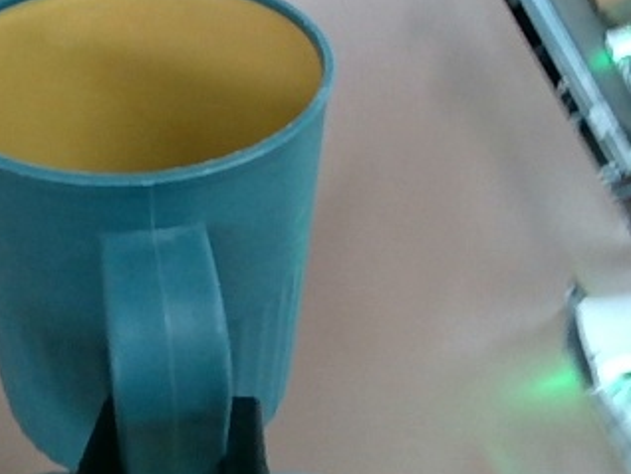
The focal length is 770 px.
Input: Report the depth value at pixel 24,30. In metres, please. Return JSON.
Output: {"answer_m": 0.158}
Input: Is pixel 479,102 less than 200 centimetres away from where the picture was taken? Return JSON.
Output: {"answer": true}
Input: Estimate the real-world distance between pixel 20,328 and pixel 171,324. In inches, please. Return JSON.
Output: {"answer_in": 1.8}
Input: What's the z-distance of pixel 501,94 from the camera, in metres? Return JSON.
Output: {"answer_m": 1.266}
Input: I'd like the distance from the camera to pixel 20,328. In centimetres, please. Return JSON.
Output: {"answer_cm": 14.4}
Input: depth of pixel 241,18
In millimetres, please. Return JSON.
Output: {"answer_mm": 171}
